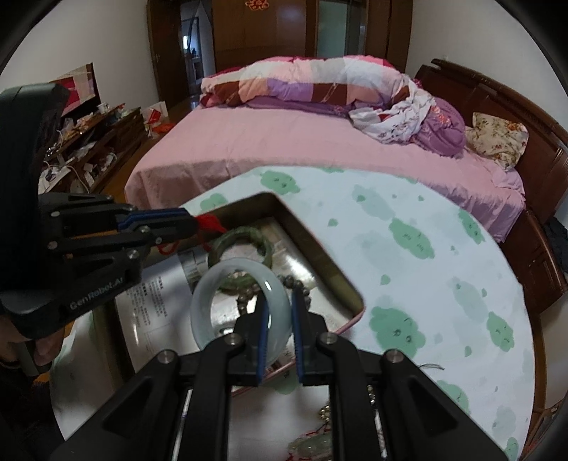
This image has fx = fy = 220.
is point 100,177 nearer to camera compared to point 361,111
No.
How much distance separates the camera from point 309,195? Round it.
28 centimetres.
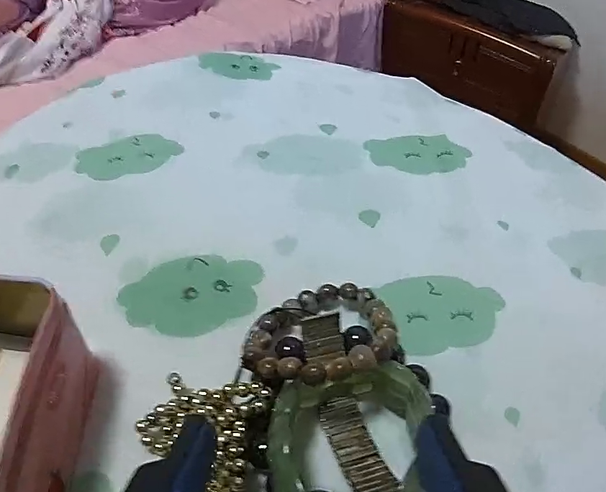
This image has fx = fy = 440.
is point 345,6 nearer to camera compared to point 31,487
No.
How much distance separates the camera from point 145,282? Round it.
20 centimetres.
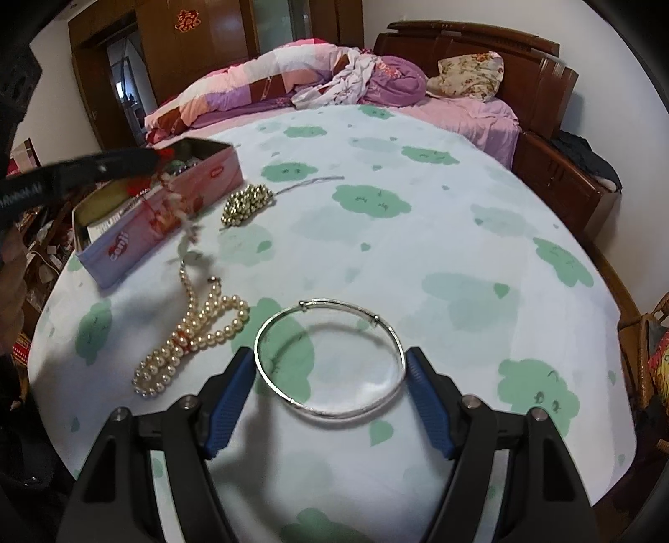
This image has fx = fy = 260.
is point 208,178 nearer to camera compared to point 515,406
No.
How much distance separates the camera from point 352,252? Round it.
18 centimetres.
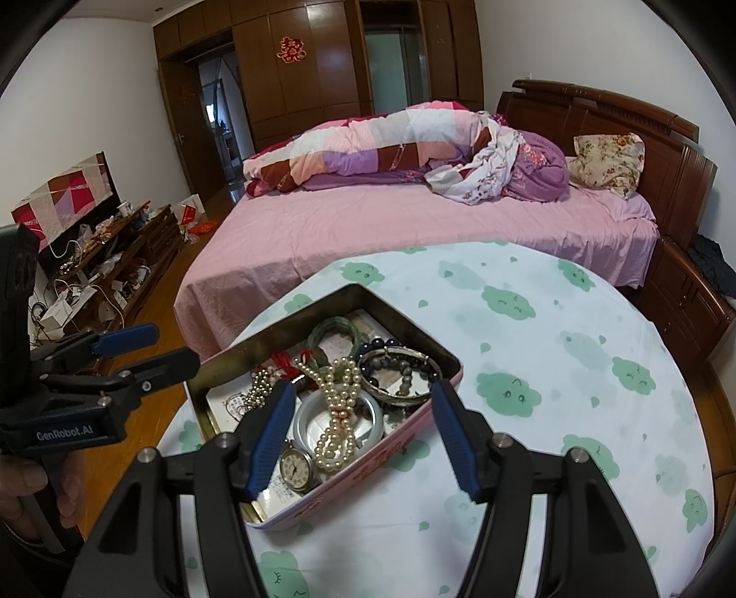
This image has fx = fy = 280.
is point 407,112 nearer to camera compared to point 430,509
No.
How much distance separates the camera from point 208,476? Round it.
6 centimetres.
